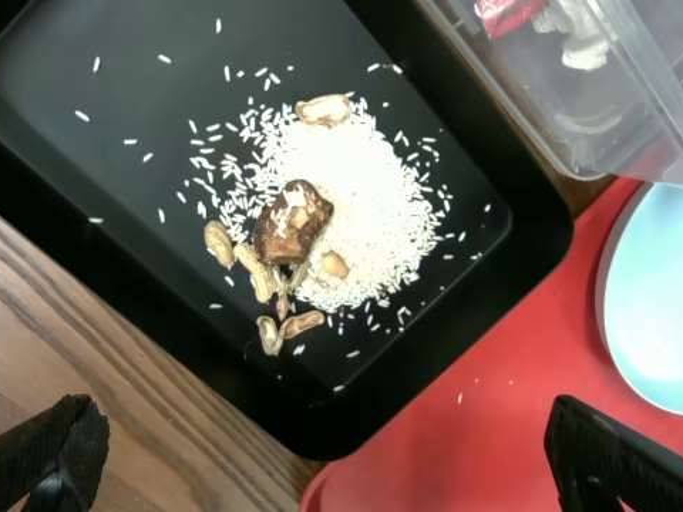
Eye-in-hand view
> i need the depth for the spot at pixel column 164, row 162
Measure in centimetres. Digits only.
22.6
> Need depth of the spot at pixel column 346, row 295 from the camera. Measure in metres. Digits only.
0.257
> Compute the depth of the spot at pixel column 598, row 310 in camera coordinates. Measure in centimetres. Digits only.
28.4
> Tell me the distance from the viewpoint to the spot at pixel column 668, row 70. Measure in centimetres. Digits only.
14.9
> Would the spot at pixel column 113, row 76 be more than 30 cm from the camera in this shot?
No.
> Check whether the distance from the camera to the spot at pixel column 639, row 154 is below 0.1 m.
No.
